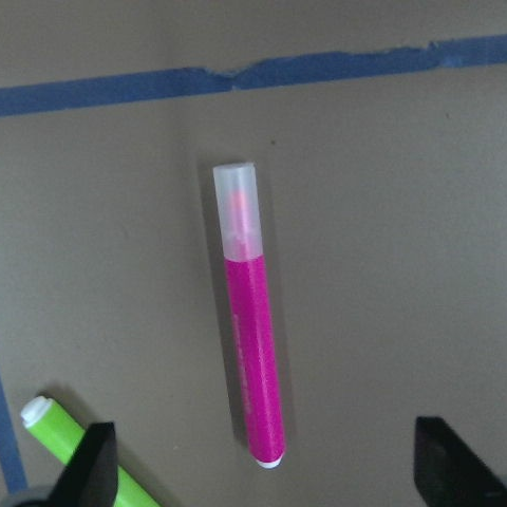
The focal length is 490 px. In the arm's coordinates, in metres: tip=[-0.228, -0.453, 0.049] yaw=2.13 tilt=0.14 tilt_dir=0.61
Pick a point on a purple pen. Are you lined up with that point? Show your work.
Purple pen: at (235, 180)
Spot straight below the gripper: (255, 375)
Error right in the image ≈ -0.006 m
Error up in the image ≈ 0.079 m
Image right, in the arm's axes = (cos(yaw), sin(yaw)) = (cos(2.13), sin(2.13)) = (-0.531, 0.848)
Image up, in the arm's axes = (-sin(yaw), cos(yaw)) = (-0.848, -0.531)
Move = error right × image right + error up × image up = -0.006 × (-0.531, 0.848) + 0.079 × (-0.848, -0.531) = (-0.064, -0.047) m
Goal = tip + move = (-0.228, -0.453) + (-0.064, -0.047) = (-0.292, -0.500) m
Length of the move = √((-0.064)² + (-0.047)²) = 0.079 m
Lined up (within 0.02 m)? 0.079 ≥ 0.02, so no
